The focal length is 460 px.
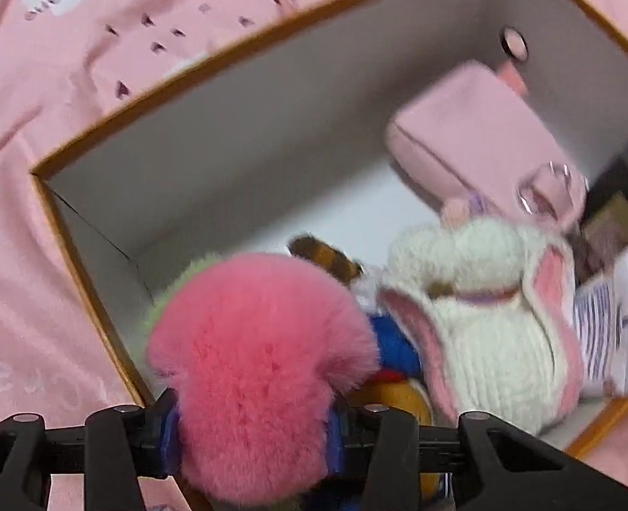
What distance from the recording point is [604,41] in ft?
0.683

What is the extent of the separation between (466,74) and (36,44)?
16.44 inches

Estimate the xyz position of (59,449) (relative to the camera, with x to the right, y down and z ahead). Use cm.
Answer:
(-5.2, 4.1, 7.9)

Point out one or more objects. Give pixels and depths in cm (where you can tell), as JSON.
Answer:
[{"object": "knitted white rabbit", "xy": [482, 324], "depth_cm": 18.1}, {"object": "fluffy round pink pompom", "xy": [252, 361], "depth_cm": 11.5}, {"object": "open cardboard box", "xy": [104, 244]}]

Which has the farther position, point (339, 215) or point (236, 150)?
point (339, 215)

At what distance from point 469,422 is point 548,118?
0.275 metres

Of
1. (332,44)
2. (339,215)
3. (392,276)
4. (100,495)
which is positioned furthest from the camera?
(339,215)

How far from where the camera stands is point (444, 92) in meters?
0.267

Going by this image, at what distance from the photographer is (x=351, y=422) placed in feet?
0.346

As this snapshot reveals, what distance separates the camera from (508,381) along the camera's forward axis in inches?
6.46

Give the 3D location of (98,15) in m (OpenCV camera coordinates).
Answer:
(-0.183, -0.217, 0.337)

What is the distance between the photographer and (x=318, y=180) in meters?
0.292

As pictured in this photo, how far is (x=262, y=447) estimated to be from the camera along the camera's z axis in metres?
0.109

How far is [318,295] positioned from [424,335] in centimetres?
7.4

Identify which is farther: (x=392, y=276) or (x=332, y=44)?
(x=332, y=44)

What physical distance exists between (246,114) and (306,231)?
0.081m

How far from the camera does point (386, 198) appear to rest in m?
0.286

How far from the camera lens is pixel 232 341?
0.118 meters
